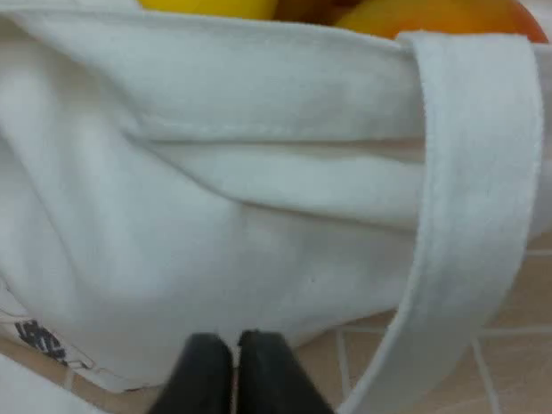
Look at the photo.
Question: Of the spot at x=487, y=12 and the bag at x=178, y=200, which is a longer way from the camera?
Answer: The spot at x=487, y=12.

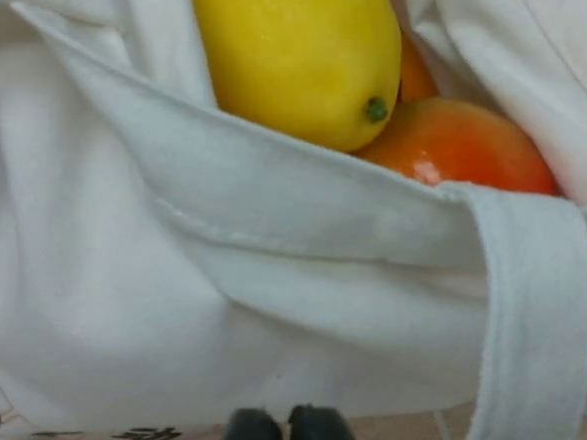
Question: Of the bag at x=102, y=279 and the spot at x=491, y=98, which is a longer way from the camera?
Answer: The spot at x=491, y=98.

